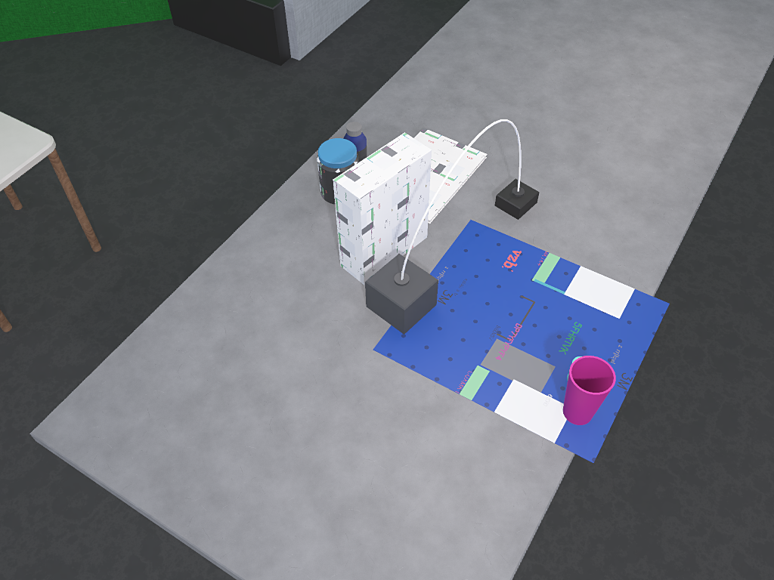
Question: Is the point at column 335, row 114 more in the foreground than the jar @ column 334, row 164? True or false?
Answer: false

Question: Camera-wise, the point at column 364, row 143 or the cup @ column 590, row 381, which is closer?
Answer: the cup @ column 590, row 381

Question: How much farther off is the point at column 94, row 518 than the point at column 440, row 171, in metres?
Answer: 0.38 meters

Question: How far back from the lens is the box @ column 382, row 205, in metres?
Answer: 1.22 meters

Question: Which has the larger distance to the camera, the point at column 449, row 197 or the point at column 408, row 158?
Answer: the point at column 449, row 197

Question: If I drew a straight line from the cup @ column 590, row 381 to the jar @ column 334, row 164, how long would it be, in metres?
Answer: 0.60 meters

